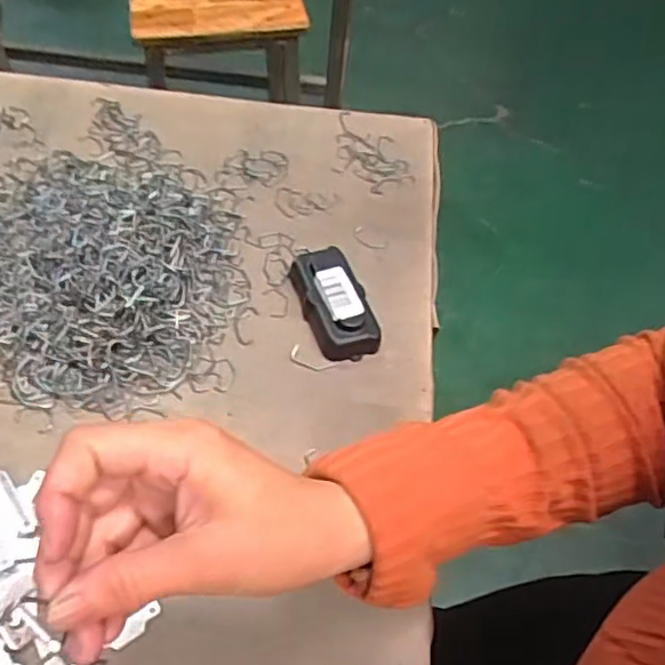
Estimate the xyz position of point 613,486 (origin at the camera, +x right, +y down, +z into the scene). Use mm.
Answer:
(136, 75, 329)

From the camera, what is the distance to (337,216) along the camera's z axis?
0.649m

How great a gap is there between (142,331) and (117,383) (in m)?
0.047

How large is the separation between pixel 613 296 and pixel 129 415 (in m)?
1.655

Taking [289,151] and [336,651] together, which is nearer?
[336,651]

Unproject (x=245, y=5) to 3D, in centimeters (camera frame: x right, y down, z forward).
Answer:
(-15.6, -57.9, 123.0)

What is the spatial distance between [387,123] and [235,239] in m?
0.242

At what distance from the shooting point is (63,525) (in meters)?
0.220

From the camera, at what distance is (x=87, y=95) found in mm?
733

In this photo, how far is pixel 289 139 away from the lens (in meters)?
0.721

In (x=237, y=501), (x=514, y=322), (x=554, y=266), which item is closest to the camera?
(x=237, y=501)

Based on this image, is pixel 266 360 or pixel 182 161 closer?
pixel 266 360

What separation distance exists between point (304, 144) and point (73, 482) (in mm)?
559

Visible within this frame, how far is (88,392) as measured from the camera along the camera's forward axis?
0.512 metres

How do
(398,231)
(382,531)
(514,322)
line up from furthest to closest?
1. (514,322)
2. (398,231)
3. (382,531)

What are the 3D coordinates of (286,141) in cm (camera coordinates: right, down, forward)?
(-4.9, -20.0, 72.0)

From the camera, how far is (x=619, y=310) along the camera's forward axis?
183.3cm

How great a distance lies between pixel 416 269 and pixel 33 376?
0.342 m

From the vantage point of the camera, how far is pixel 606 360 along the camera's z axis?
0.347 metres

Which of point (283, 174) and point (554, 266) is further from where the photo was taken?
point (554, 266)

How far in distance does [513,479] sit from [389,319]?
304 mm

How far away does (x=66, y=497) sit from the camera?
221mm

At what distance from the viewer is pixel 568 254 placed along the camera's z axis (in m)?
1.959
